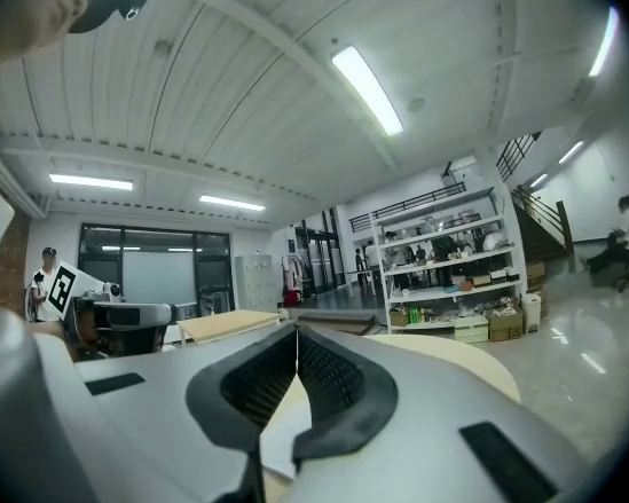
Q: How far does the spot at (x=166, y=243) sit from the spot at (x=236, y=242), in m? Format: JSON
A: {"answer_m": 1.79}
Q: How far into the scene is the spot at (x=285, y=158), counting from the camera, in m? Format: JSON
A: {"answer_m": 2.38}
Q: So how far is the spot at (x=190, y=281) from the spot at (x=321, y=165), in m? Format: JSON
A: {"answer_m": 3.88}
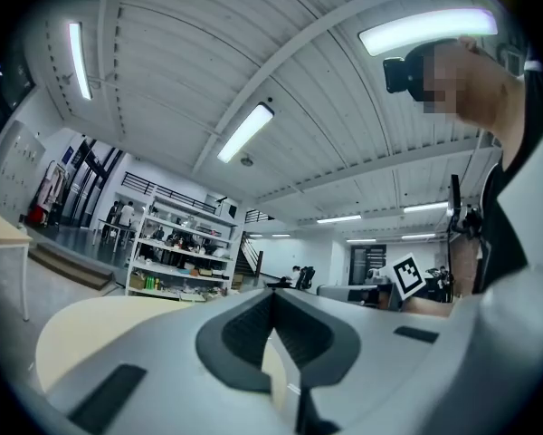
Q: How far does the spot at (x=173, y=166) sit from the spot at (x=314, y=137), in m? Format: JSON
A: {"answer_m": 3.02}
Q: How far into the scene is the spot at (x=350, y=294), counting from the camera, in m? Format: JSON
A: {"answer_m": 0.20}
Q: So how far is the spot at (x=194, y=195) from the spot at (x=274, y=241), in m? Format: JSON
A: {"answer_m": 5.83}
